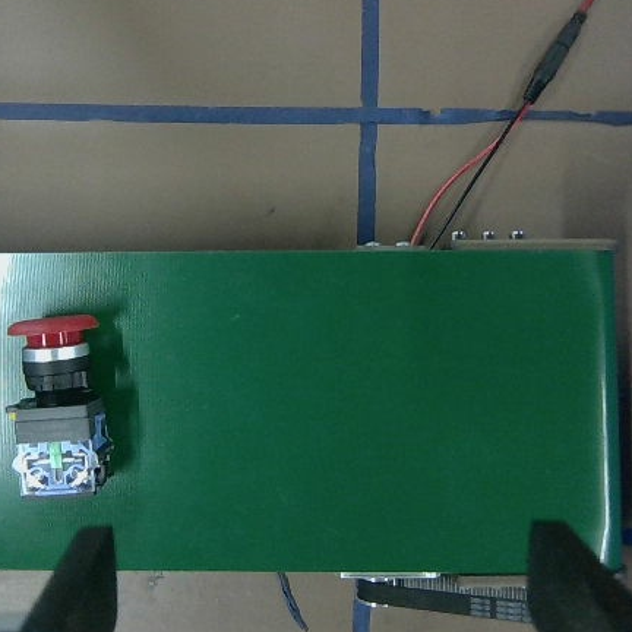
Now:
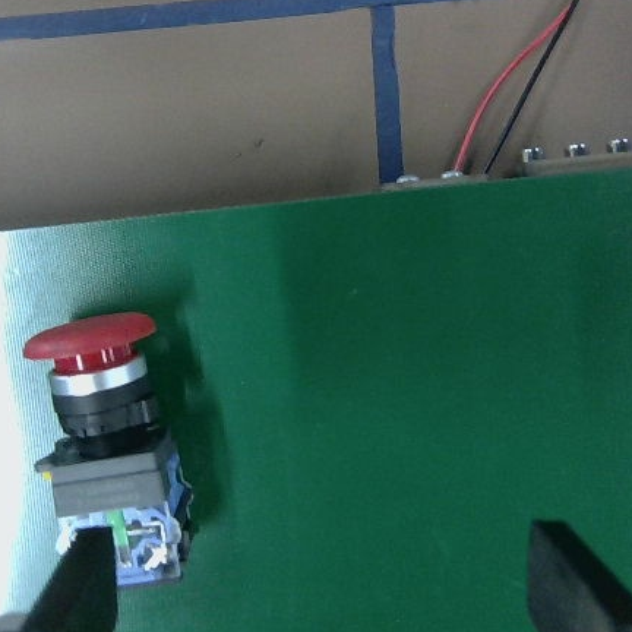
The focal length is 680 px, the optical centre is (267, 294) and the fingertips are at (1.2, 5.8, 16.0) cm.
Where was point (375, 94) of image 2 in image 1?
[358, 184]
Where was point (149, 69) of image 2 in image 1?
[198, 151]
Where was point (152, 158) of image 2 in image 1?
[191, 212]
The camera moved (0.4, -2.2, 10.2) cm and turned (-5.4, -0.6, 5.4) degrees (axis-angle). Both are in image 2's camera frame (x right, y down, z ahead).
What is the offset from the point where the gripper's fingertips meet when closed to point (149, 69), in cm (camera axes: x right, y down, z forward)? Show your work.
Same point in image 1: (198, 151)
Lens distortion: small
Without the rotation = (198, 151) rotated by (5.4, 0.6, -5.4) degrees = (187, 90)
Disparity in x = 187 - 149 = 38 px
Pixels from centre = 187 - 267 = -80 px
Depth = (focal length * move right - pixels from centre * move ahead) / disparity = (680 * 0.4 - (-80) * 10.2) / 38 = (272 - (-816)) / 38 = 1088 / 38 = 28.6 cm
Right of the camera = (x - centre x) * depth / focal length = (149 - 267) * 28.6 / 680 = -5.0 cm
Down from the camera = (y - centre y) * depth / focal length = (69 - 294) * 28.6 / 680 = -9.5 cm
Offset = (right, down, depth) - fingertips = (-5.0, -9.5, 28.6) - (1.2, 5.8, 16.0) = (-6.2, -15.3, 12.6) cm
Would closing now pinch that exact spot? no
